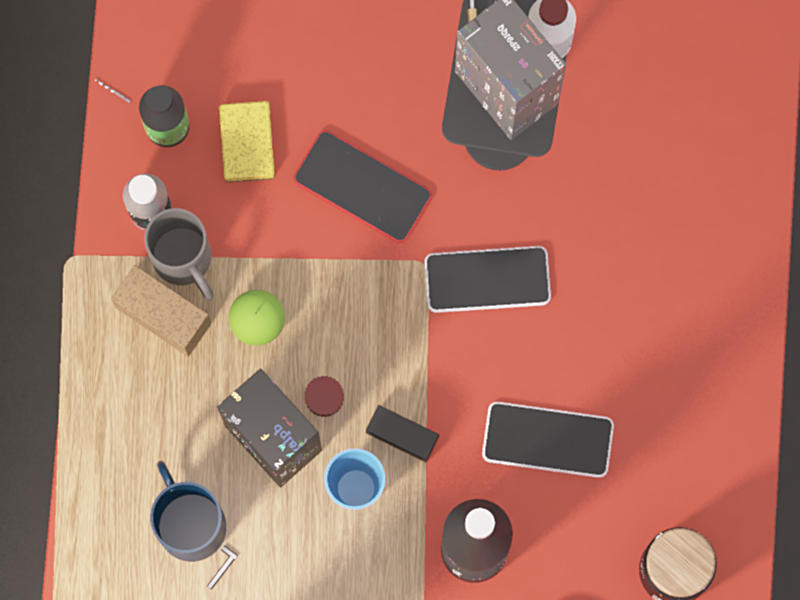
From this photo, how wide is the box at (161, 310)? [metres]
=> 0.05 m
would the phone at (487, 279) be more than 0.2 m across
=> no
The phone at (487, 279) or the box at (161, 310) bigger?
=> the phone
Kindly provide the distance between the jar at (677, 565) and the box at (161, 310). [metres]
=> 0.65 m
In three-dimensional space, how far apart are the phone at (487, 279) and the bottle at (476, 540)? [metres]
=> 0.41 m
